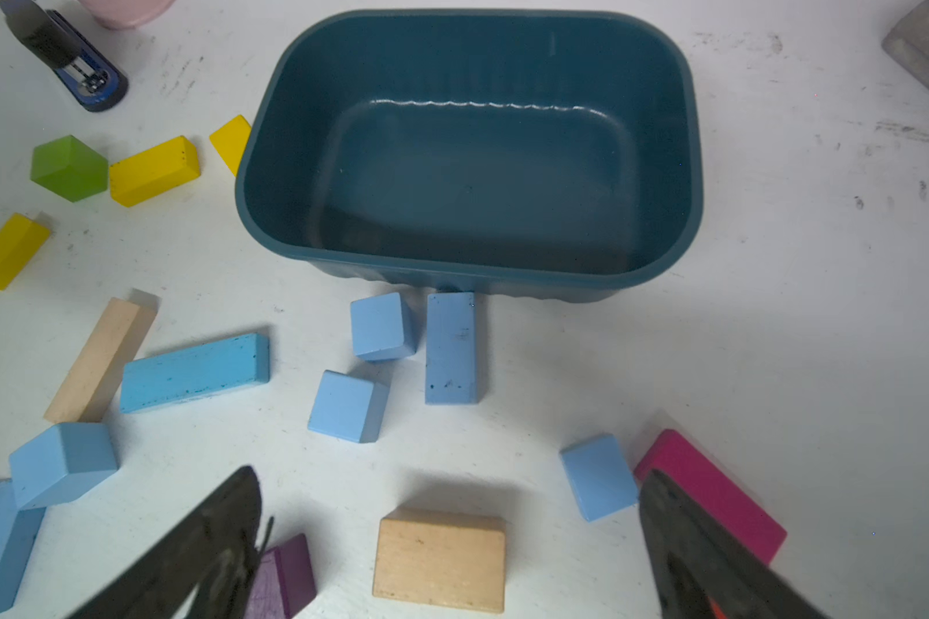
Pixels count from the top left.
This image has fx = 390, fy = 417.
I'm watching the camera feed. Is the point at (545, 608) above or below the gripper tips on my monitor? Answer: below
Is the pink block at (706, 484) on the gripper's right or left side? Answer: right
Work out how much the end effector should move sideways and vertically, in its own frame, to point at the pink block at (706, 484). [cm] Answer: 12.3cm to the right; 8.4cm down
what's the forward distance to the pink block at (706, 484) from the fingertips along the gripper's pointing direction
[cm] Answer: ~6.5cm
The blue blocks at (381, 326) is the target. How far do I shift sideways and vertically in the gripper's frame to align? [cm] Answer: 4.1cm to the left; 3.8cm down
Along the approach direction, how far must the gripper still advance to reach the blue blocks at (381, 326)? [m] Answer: ~0.122m
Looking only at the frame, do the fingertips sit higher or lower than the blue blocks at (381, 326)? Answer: lower
